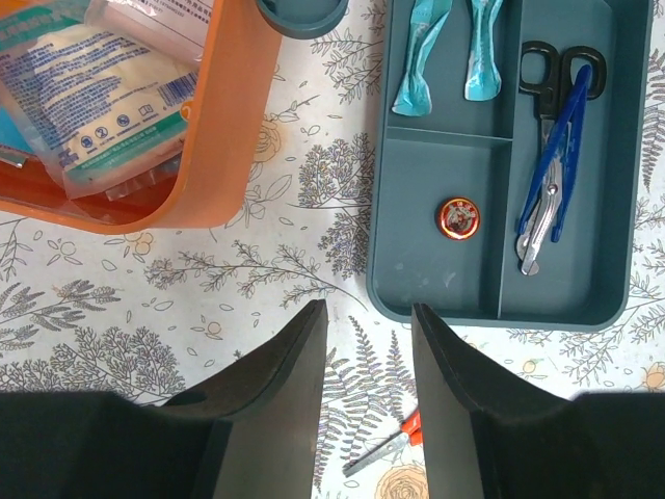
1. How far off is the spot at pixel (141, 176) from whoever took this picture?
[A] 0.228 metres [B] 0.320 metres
A
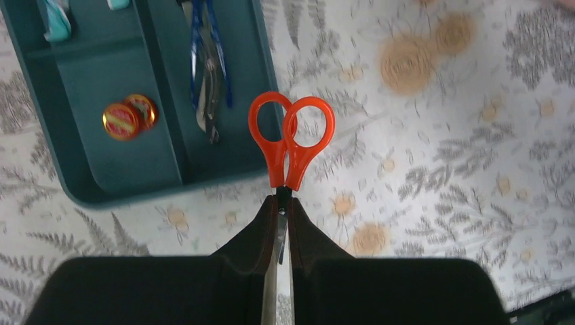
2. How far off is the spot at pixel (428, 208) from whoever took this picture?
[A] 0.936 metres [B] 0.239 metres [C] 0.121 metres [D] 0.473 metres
B
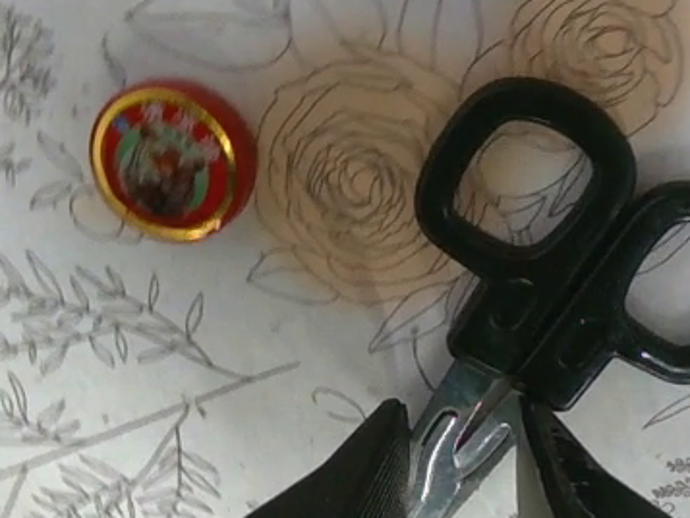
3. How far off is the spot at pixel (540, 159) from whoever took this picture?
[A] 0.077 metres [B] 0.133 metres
B
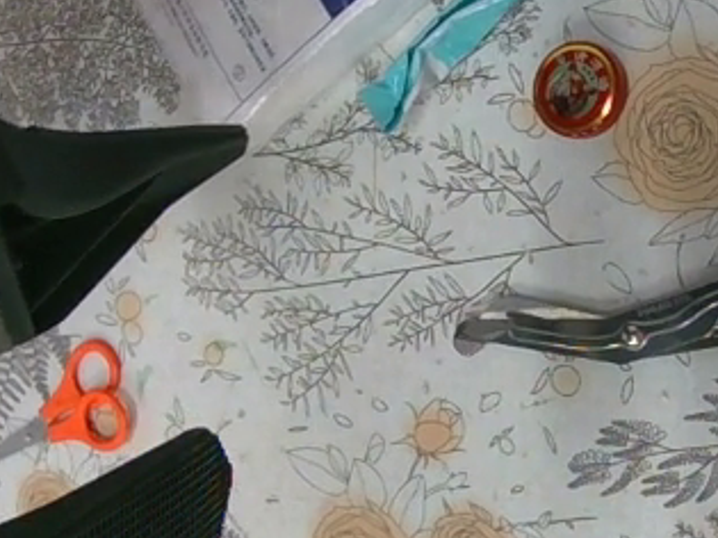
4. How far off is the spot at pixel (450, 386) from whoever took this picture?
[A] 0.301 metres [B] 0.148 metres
A
